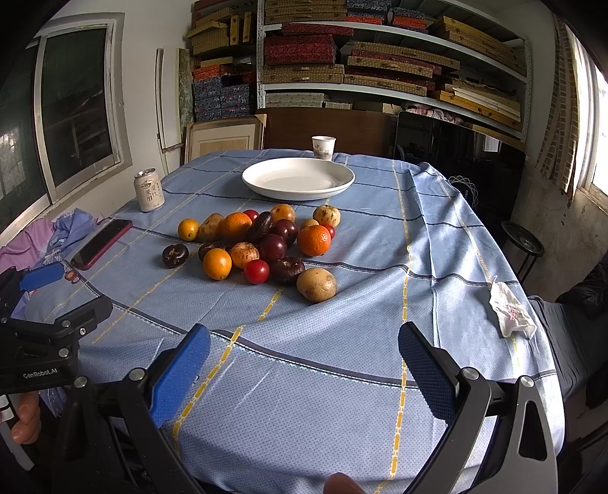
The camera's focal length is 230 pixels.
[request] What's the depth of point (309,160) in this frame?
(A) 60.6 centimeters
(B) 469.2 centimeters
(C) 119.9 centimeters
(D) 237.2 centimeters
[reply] (A)
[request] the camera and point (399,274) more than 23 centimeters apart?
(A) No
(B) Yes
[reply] (B)
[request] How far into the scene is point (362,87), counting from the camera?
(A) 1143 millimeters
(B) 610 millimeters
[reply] (A)
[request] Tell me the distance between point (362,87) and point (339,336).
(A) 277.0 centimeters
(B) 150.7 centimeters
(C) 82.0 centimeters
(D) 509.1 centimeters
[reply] (B)
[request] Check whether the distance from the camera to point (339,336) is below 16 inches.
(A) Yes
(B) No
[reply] (A)
